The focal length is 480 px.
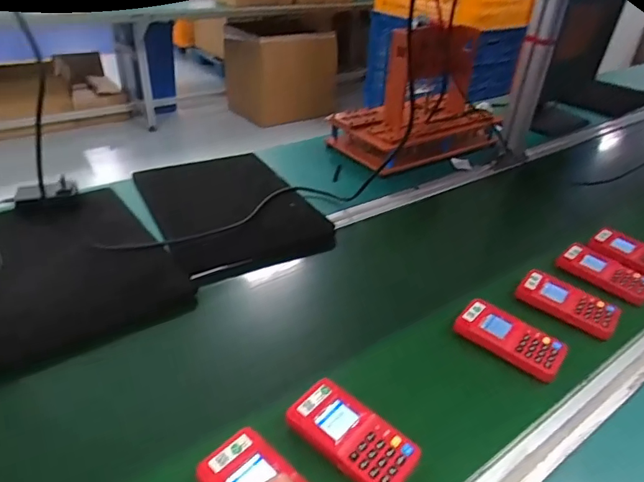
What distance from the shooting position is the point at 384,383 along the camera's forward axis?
1257 mm

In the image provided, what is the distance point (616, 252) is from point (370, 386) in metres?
0.716

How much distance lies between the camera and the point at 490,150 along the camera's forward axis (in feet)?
3.652

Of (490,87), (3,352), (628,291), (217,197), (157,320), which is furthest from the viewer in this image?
(490,87)

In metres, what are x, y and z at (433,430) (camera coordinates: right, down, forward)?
(0.277, 0.470, 1.201)

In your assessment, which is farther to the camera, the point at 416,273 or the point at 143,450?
the point at 416,273

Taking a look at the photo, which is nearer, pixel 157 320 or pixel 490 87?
pixel 157 320

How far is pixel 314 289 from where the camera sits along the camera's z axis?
129.5 centimetres

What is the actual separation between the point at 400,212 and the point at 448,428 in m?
0.537

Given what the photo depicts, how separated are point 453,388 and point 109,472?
818mm

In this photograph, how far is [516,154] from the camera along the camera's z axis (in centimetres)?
107.8

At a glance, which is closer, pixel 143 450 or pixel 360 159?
pixel 143 450

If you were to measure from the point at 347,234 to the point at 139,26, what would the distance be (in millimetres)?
2025

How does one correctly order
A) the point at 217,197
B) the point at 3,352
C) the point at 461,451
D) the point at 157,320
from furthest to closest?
1. the point at 461,451
2. the point at 217,197
3. the point at 157,320
4. the point at 3,352

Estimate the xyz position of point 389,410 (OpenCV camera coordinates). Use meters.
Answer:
(0.175, 0.441, 1.253)

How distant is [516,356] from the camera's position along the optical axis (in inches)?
21.96

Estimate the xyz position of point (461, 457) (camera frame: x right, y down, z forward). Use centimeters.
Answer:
(34.0, 52.8, 117.8)

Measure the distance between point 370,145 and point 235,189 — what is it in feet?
0.952

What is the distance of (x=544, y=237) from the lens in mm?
1146

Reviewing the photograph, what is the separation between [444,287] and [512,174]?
0.355m

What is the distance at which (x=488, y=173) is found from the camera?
1064mm

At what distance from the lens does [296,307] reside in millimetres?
1312

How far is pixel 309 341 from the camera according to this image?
131.6 centimetres
